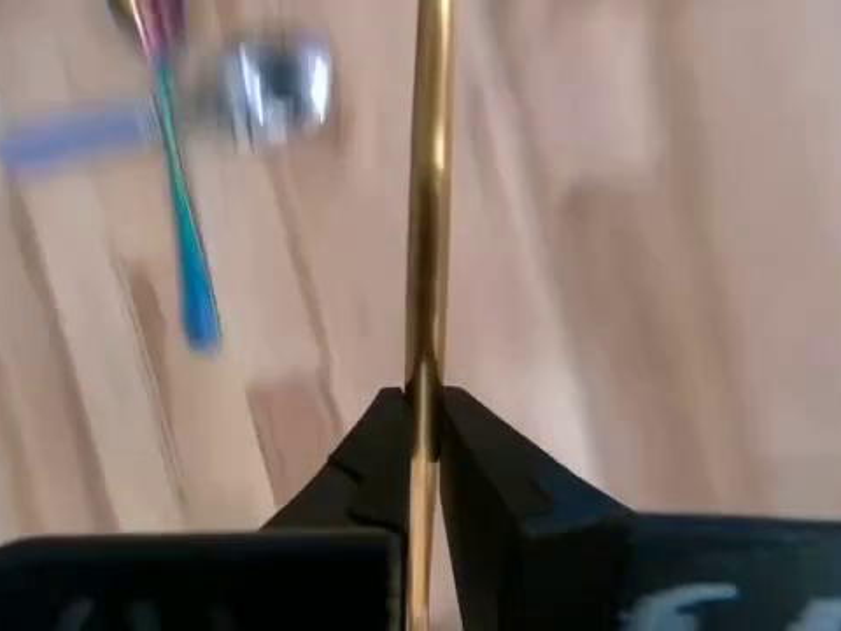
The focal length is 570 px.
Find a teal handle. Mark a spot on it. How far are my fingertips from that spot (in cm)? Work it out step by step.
Where the fingertips would meet: pixel (424, 414), depth ~ 10.9 cm
Teal handle: pixel (200, 300), depth ~ 24.8 cm
Forward = object depth - fingertip depth = 24.8 - 10.9 = 13.9 cm
Right of the fingertips ~ -8.4 cm
Down from the fingertips ~ -2.6 cm
Straight-line distance = sqrt(forward**2 + right**2 + down**2) = sqrt(13.9**2 + (-8.4)**2 + (-2.6)**2) = 16.4 cm
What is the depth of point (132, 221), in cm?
25.5
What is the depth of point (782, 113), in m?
0.179
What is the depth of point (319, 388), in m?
0.236
